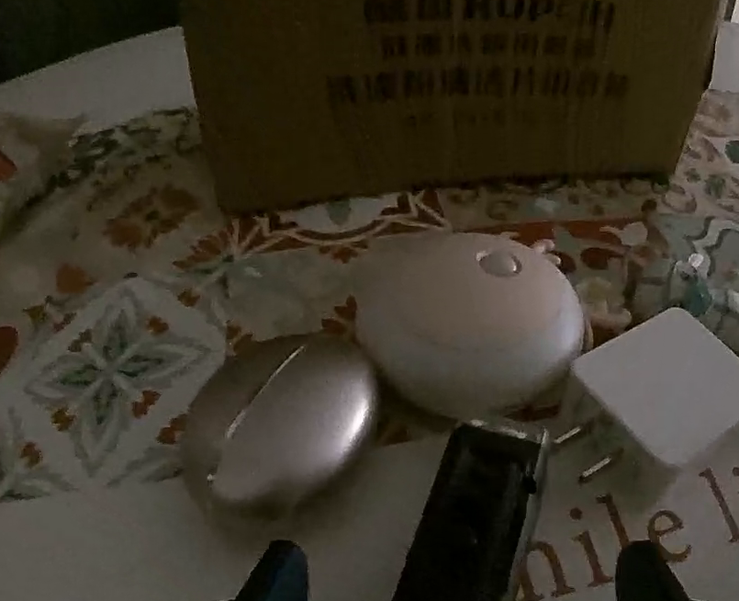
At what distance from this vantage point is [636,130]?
0.239 metres

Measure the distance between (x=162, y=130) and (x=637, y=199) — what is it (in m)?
0.283

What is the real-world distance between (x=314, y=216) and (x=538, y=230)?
0.096 m

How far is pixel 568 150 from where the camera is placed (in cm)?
24.5

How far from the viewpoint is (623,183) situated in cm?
26.1

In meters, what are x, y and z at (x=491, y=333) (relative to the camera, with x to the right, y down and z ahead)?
(0.033, 0.009, 0.151)

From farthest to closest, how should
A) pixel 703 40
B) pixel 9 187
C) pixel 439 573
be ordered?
pixel 9 187
pixel 703 40
pixel 439 573

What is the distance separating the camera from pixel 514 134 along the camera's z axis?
0.237 meters

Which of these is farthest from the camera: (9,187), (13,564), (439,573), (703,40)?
(9,187)

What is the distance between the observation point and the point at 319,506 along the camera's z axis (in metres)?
0.147

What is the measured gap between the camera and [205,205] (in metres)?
0.263

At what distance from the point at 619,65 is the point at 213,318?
0.641 ft

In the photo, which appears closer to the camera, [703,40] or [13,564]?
[13,564]

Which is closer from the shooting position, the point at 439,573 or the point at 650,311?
the point at 439,573

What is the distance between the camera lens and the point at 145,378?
0.614 ft

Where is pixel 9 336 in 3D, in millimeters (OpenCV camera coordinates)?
(-160, 8, 213)

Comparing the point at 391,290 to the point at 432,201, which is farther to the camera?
the point at 432,201

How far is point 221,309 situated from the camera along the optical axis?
208 millimetres

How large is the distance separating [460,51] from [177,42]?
41.8cm

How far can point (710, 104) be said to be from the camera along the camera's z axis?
0.355 metres

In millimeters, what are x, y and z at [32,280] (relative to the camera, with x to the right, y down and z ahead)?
(-164, -17, 240)

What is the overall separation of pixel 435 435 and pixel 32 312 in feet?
0.611

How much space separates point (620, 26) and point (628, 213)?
8.8cm
